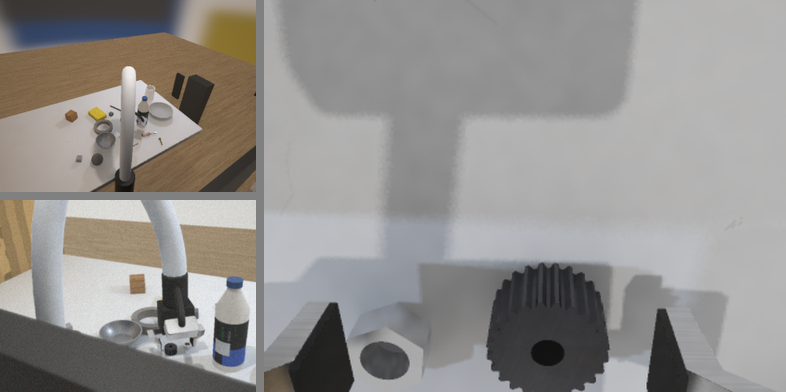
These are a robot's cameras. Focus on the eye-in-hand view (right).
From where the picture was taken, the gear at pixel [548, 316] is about 11.1 centimeters away.
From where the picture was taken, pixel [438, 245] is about 12.4 centimeters away.
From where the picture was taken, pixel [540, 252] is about 12.4 centimeters away.
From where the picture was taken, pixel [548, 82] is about 10.6 centimeters away.
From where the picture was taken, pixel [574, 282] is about 12.2 centimeters away.
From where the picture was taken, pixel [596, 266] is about 12.4 centimeters away.
